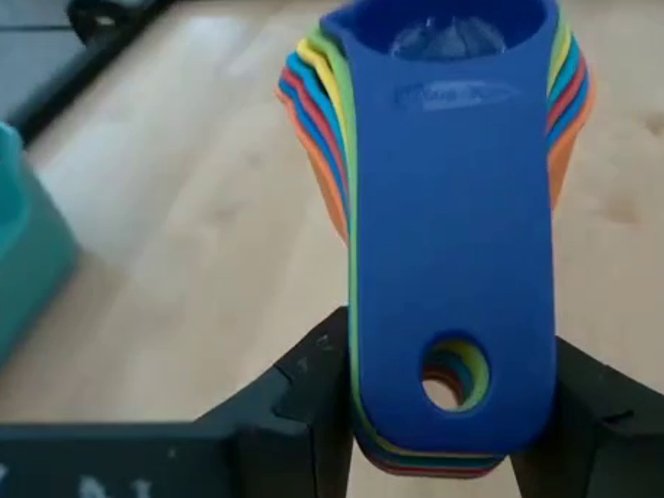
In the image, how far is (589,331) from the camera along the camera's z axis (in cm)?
20.2

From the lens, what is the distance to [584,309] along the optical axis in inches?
8.21

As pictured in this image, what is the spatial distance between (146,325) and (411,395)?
0.218m

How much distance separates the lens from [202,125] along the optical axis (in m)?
0.376

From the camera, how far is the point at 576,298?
0.213 metres

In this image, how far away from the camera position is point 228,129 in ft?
1.194

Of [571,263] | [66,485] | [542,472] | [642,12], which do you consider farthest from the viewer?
[642,12]

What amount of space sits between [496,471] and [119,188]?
30.0cm

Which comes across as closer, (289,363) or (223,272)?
(289,363)

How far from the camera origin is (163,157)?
35.8 centimetres

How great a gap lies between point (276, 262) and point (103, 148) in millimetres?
202

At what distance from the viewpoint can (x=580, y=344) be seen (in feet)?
0.653

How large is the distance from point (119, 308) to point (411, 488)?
18.5 centimetres

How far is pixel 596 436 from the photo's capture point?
57 millimetres

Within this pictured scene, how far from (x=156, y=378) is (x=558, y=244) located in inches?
8.42

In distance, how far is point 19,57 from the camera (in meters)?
2.581

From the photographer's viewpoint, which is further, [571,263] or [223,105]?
[223,105]

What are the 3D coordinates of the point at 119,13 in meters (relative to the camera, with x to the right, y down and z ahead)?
(-0.211, -0.236, 0.495)

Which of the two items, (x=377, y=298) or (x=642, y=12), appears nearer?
(x=377, y=298)

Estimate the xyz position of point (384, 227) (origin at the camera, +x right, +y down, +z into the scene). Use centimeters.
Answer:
(0.9, -0.4, 8.0)

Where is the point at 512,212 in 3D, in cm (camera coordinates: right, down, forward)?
(3.0, -0.6, 7.7)

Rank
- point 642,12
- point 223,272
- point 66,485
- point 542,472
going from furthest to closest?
point 642,12 → point 223,272 → point 542,472 → point 66,485

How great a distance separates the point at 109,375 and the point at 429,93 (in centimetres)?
22.5
